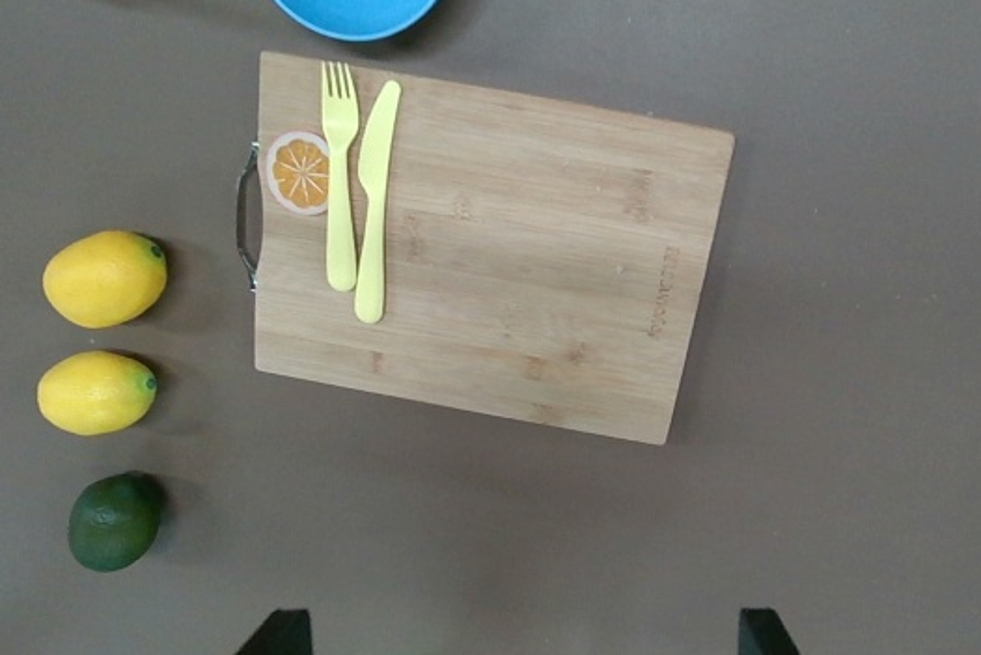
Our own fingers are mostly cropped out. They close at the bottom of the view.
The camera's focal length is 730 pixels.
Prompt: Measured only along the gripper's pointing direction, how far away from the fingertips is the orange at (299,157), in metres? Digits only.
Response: 0.359

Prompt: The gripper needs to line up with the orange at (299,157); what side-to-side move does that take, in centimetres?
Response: 18.3 to the left

